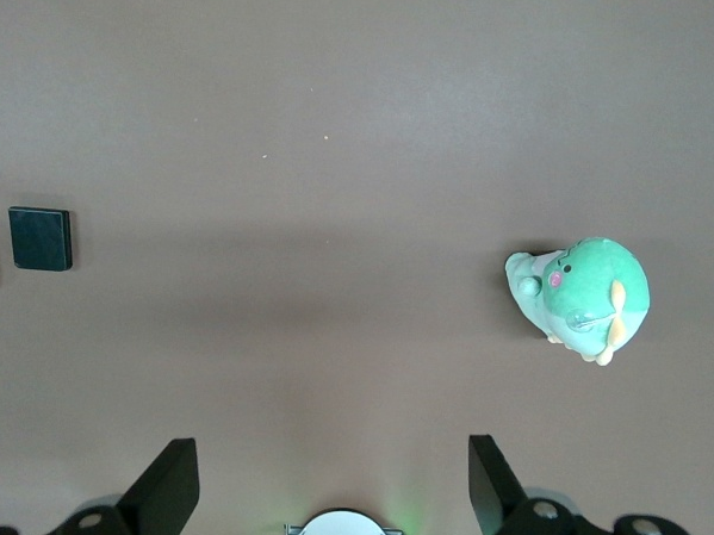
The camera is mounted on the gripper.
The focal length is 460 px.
### Compute the norm of the vector from pixel (600, 411) to the green plush dinosaur at (578, 294).
(A) 31.1 cm
(B) 68.5 cm
(C) 150.8 cm
A

### Camera distance of the green plush dinosaur at (578, 294)?
(A) 81.3 cm
(B) 45.7 cm
B

### Checking: how far is pixel (386, 57) from my camera right now?
(A) 116.3 cm
(B) 57.0 cm
(C) 81.4 cm
(D) 39.9 cm
B

### What's the distance to pixel (600, 411) from the camera position?
(A) 66.6 cm
(B) 41.4 cm
A

### Distance, pixel (370, 131) to pixel (386, 57)?
(A) 5.8 cm
(B) 9.0 cm
B

